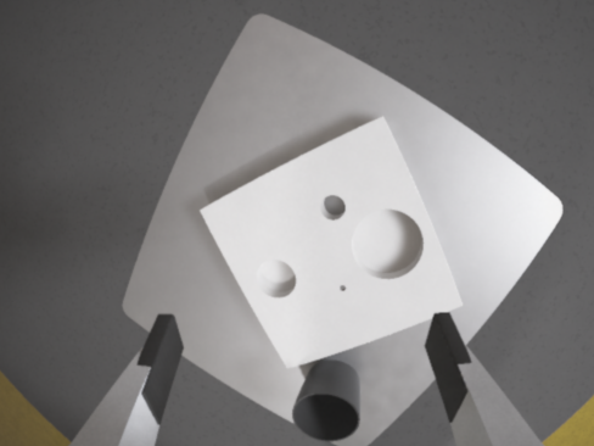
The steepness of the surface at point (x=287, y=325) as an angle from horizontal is 0 deg.
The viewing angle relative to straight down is 17 deg.
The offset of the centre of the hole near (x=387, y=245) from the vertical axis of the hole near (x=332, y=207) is 5 cm.
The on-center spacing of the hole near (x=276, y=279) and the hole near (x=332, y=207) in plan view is 7 cm.
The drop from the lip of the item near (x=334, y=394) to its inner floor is 5 cm.
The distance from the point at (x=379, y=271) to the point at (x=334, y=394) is 10 cm.
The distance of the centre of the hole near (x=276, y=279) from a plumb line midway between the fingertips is 6 cm.
